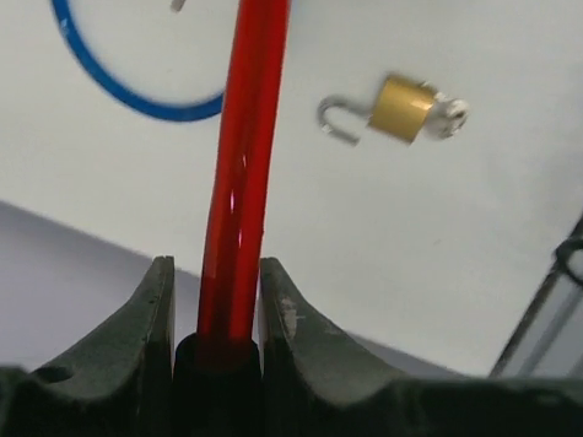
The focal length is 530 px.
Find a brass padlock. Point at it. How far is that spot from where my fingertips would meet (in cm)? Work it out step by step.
Where the fingertips would meet: at (222, 260), depth ~ 14.9 cm
Brass padlock: at (410, 108), depth ~ 32.4 cm
Forward = object depth - fingertip depth = 32.4 - 14.9 = 17.5 cm
Right of the fingertips ~ 11.3 cm
Down from the fingertips ~ -7.1 cm
Straight-line distance = sqrt(forward**2 + right**2 + down**2) = sqrt(17.5**2 + 11.3**2 + (-7.1)**2) = 22.0 cm
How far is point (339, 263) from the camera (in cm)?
44.9
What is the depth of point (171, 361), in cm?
10.7
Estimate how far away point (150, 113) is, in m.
0.431
